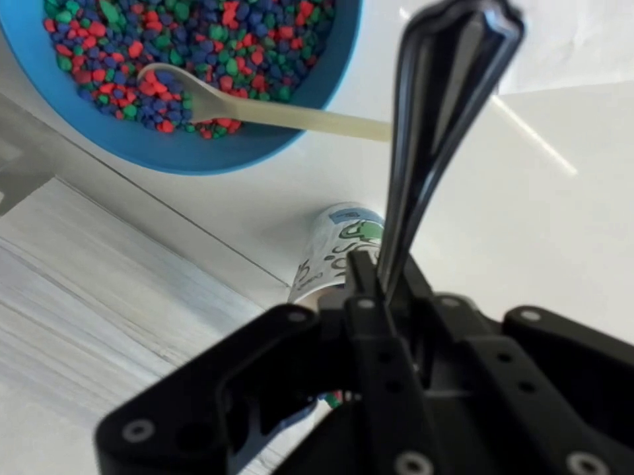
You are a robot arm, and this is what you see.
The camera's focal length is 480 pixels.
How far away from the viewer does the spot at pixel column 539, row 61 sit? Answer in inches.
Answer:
11.5 in.
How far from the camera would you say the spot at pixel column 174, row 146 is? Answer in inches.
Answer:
10.7 in.
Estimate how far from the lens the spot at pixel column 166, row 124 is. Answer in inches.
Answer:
10.7 in.
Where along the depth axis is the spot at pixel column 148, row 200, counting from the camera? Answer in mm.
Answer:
348 mm.
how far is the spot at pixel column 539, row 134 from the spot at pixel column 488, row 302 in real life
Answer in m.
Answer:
0.135 m.
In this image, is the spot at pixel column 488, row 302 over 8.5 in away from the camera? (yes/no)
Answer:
Yes.
